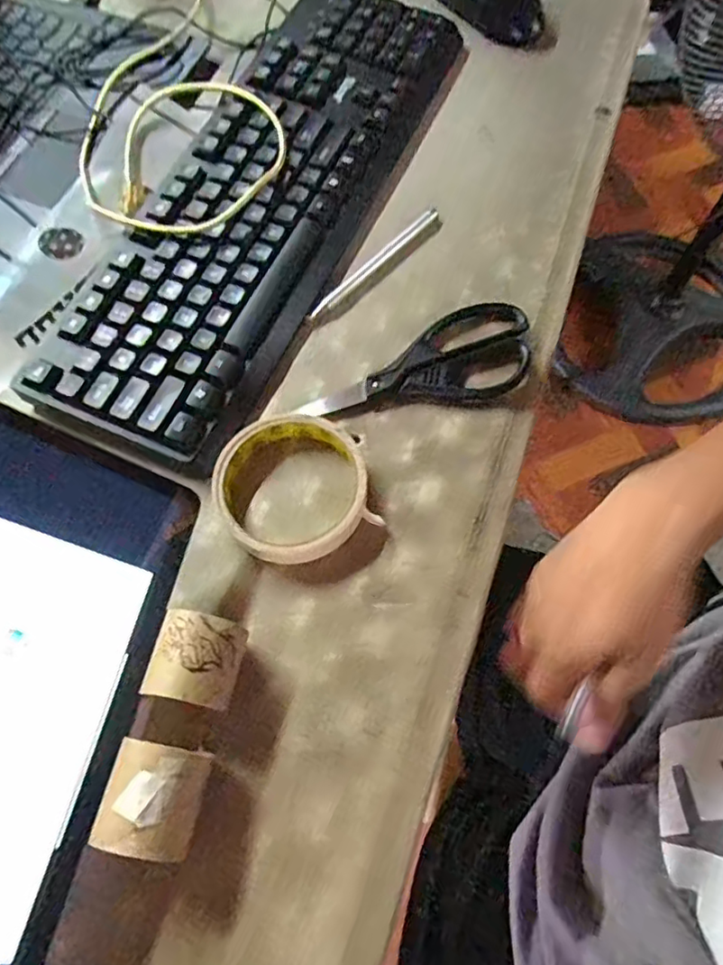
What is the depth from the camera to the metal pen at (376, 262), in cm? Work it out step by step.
Edges: (310, 323), (439, 215)
Actual size across the line of sight ≈ 11.6 cm
Apparent size = √((439 - 310)² + (323 - 215)²) = 168 px
Focal length ≈ 590 px
Depth = focal length × actual size / apparent size = 590 × 11.6 / 168 = 40.7 cm
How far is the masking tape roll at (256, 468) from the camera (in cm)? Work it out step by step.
Edges: (217, 508), (366, 463)
Actual size across the line of sight ≈ 9.0 cm
Apparent size = √((366 - 217)² + (508 - 463)²) = 156 px
Depth = focal length × actual size / apparent size = 590 × 9.0 / 156 = 34.0 cm
